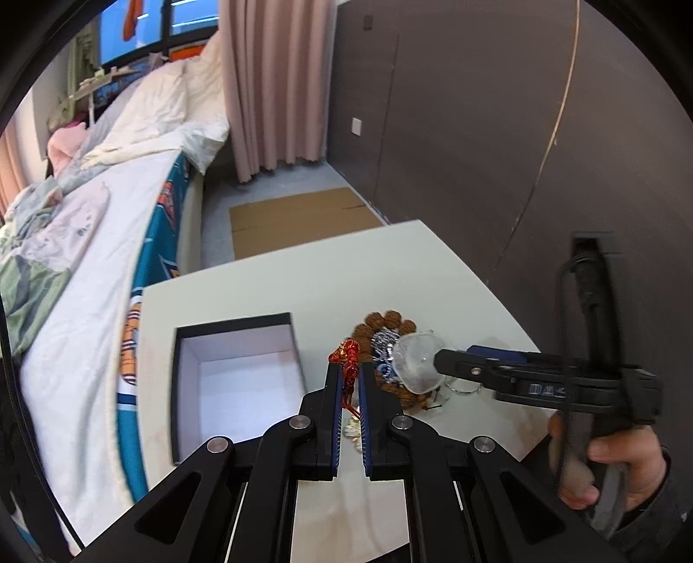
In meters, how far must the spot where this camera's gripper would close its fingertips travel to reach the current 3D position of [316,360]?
0.128

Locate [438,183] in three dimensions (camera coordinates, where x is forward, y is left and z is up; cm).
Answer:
(82.4, -31.4, 40.6)

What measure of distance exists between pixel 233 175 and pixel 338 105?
0.791m

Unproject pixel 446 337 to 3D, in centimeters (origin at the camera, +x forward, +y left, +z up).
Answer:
(28.0, -10.9, -4.0)

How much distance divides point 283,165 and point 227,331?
174.3cm

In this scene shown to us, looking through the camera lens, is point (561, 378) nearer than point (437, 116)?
Yes

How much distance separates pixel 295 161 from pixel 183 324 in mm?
1592

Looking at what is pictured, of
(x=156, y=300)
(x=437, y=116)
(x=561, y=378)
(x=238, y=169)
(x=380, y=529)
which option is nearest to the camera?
(x=561, y=378)

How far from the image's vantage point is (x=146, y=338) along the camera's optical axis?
0.240m

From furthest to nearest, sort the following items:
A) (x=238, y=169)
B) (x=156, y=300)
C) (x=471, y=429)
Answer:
(x=238, y=169) → (x=156, y=300) → (x=471, y=429)

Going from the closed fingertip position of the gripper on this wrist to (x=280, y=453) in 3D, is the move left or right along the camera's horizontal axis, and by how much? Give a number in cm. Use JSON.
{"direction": "left", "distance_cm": 1.8}

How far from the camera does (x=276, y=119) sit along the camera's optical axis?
1251mm

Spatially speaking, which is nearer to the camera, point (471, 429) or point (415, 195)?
point (471, 429)

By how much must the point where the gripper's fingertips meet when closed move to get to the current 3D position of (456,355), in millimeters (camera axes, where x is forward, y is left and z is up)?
(45, -77, -4)

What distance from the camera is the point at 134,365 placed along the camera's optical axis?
0.224 meters

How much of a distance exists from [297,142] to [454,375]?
5.579 feet

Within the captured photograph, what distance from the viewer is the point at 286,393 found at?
22.5 cm

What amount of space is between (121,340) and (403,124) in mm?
1096

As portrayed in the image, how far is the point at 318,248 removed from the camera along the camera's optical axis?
1.186 ft

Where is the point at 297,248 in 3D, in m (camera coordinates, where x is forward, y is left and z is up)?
(0.358, 0.070, 0.073)

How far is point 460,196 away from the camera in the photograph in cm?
75.4

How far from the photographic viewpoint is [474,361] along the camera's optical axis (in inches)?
6.35

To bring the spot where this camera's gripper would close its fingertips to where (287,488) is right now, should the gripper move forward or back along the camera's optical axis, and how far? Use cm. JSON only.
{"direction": "back", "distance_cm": 7.8}

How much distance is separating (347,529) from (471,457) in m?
0.165

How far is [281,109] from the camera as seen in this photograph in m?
1.222

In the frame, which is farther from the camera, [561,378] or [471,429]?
[471,429]

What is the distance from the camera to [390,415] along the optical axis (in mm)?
86
